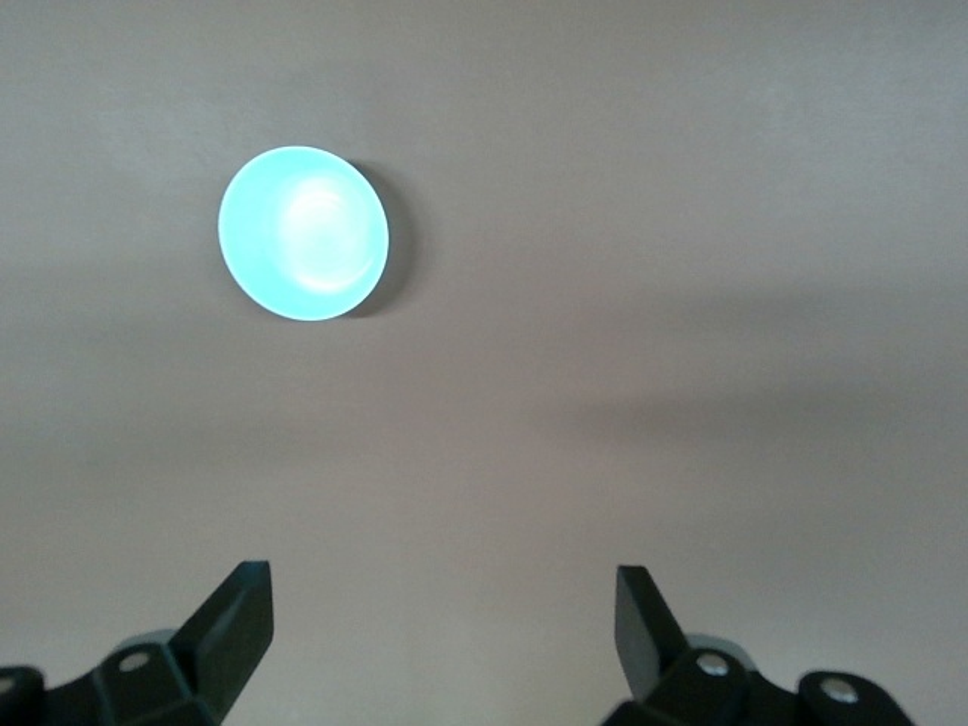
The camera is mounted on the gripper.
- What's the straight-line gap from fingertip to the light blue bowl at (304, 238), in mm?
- 343 mm
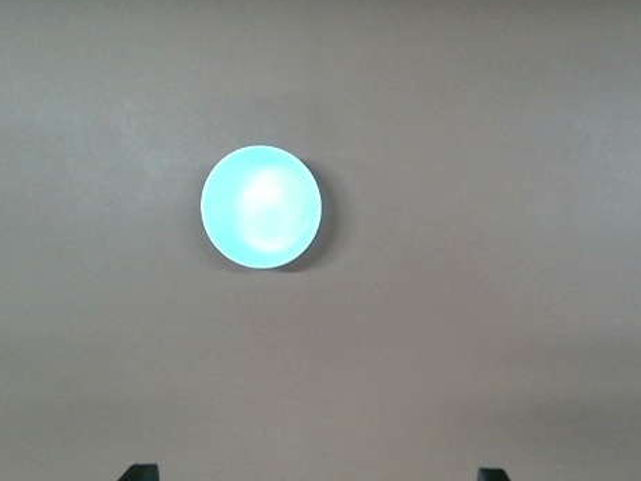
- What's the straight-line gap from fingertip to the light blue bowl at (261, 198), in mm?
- 434 mm
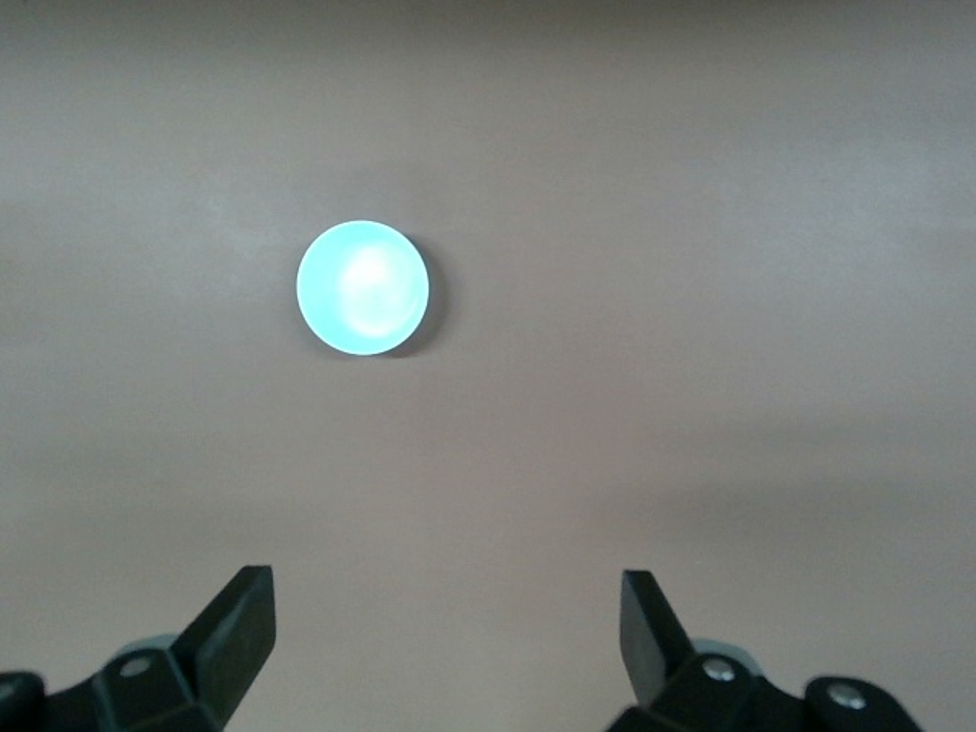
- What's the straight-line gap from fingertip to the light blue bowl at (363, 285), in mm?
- 437 mm
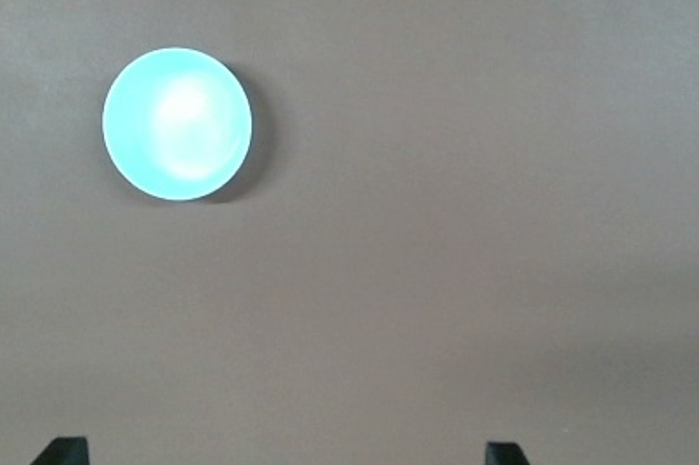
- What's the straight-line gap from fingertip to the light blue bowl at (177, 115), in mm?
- 440 mm
